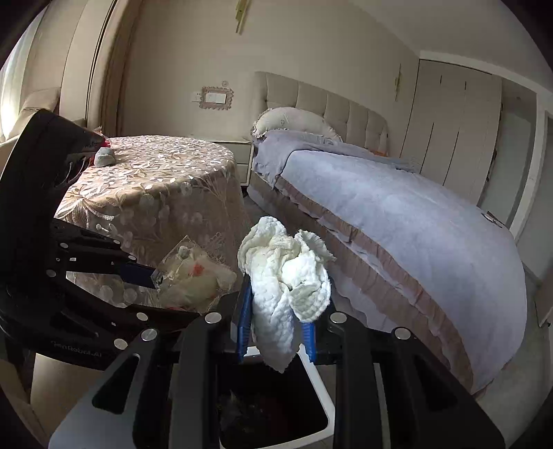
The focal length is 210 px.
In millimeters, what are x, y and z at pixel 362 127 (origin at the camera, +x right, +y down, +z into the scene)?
(1007, -1171, 2148)

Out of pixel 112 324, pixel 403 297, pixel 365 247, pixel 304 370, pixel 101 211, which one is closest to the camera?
pixel 112 324

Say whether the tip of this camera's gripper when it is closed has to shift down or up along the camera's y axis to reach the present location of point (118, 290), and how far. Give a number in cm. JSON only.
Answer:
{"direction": "down", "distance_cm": 5.2}

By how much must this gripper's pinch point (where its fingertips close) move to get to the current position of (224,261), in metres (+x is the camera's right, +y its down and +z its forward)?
(-0.098, 0.027, 0.265)

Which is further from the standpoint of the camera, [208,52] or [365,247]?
[208,52]

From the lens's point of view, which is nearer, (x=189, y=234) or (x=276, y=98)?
(x=189, y=234)

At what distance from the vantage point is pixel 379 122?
224.7 cm

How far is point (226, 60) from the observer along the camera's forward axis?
131.7 cm

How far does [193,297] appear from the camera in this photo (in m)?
0.13

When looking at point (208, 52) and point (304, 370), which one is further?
point (208, 52)

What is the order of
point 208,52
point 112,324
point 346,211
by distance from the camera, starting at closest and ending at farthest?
point 112,324, point 346,211, point 208,52

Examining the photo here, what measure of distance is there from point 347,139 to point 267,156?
1.26 meters

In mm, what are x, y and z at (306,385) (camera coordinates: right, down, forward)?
(56, 287, 307)

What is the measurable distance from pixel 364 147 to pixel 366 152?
666mm

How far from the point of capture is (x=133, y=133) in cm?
130.1

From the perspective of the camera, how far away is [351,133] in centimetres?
210.6

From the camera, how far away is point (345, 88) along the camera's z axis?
1892mm

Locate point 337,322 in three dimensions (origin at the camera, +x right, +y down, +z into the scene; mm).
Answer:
(24, 37, 76)

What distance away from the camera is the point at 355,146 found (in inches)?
69.24

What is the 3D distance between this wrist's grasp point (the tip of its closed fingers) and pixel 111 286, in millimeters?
249

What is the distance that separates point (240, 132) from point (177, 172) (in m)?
1.60

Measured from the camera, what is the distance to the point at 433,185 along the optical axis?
1355 millimetres

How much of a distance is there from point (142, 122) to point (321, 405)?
6.264 feet

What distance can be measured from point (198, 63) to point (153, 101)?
0.47 metres

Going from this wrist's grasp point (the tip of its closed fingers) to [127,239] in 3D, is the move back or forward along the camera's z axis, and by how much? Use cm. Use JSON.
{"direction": "forward", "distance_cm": 11.0}

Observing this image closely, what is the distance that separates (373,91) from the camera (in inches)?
80.28

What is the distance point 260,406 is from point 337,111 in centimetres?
235.8
